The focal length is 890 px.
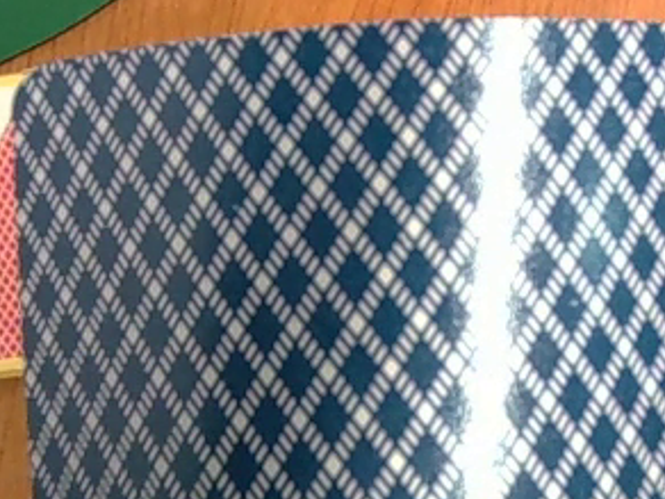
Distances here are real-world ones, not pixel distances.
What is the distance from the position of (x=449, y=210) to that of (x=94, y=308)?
0.029 metres

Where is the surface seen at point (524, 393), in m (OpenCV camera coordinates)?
(0.013, 0.010, 0.060)

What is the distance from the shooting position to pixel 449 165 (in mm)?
59

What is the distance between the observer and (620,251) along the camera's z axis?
63 mm

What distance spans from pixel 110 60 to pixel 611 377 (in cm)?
4.4

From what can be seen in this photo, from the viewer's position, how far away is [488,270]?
0.194ft

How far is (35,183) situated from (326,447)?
34 mm

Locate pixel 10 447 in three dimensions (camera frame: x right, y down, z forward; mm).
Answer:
(-107, 66, 309)

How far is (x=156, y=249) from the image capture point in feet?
0.214

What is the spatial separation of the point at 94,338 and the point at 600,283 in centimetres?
3.8

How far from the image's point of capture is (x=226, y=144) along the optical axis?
0.201ft

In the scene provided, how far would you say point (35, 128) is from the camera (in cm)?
7.5

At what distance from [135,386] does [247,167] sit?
1.9 cm

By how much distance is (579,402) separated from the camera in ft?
0.203

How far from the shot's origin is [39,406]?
0.075 metres

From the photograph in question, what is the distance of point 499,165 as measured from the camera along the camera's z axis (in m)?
0.059

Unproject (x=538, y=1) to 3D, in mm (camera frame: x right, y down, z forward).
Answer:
(65, -78, 274)

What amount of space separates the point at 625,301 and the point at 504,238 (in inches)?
0.44
